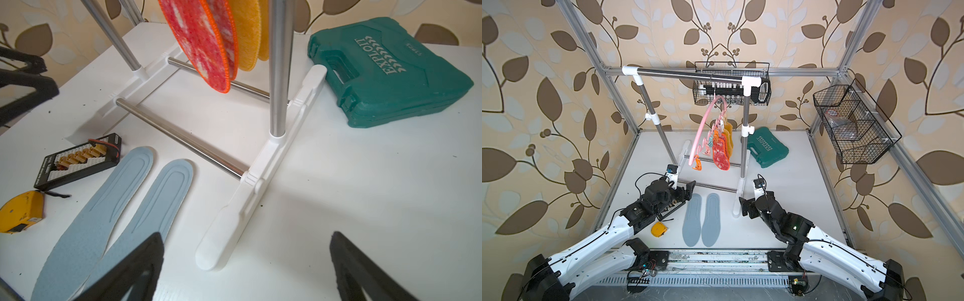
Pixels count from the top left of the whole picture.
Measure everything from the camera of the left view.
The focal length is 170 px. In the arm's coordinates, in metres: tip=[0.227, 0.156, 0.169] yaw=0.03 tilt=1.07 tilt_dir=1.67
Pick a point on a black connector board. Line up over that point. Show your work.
Black connector board: pixel (78, 162)
Where the gripper would land: (260, 259)
Offset right in the image ~ -0.351 m
Offset up in the image ~ 0.151 m
Image right, in the arm's axes = (cos(yaw), sin(yaw)) = (cos(0.03), sin(0.03)) = (1.000, 0.030)
Image up, in the arm's axes = (-sin(yaw), cos(yaw)) = (-0.030, 1.000)
Move = offset right * image right + offset up * image up = -0.351 * (1.000, 0.030) + 0.151 * (-0.030, 1.000) = (-0.356, 0.140) m
Goal = tip + move = (0.227, 0.156) + (-0.356, 0.140) = (-0.129, 0.296) m
Distance to move = sqrt((-0.356)**2 + 0.140**2) = 0.383 m
Already lined up (within 0.02 m)? 0.383 >= 0.02, so no
